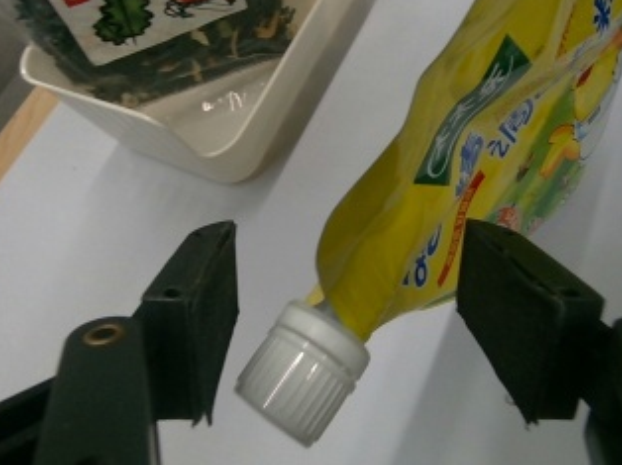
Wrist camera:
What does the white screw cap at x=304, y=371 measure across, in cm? 1.9 cm
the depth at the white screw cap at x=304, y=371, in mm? 80 mm
